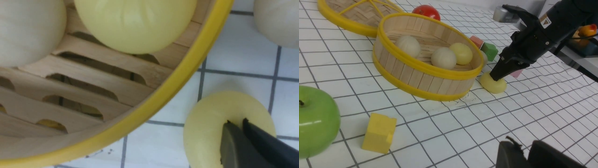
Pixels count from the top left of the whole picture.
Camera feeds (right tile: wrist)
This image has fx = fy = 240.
What's the actual width across the steamer basket located at (428, 70)?

roughly 19.8 cm

Quick one: depth of the steamer basket located at (428, 70)?

roughly 39.3 cm

Let me check the distance from the steamer basket located at (428, 70) to the green cube located at (489, 50).

roughly 28.6 cm

